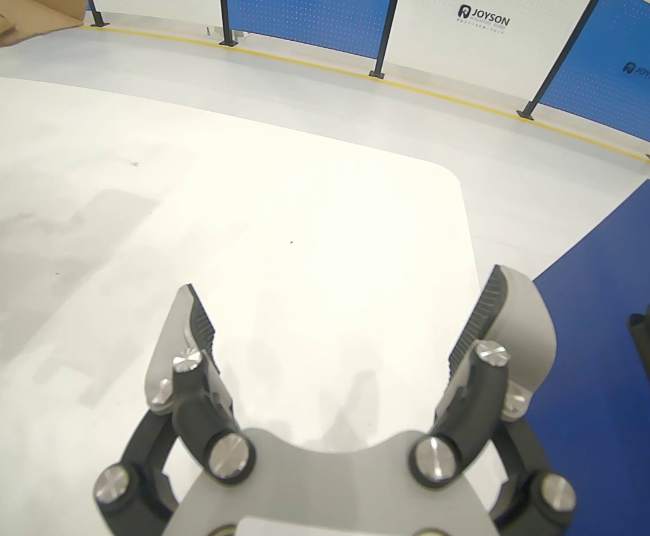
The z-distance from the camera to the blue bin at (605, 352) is 23.4 centimeters.
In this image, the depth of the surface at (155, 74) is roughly 213.6 centimeters.
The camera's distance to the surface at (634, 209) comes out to 25.4 centimeters.
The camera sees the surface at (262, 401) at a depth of 22.3 centimeters.
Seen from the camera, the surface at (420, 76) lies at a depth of 254.8 centimeters.
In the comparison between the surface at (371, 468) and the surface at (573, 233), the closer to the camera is the surface at (371, 468).
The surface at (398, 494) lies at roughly 5.1 centimeters from the camera.
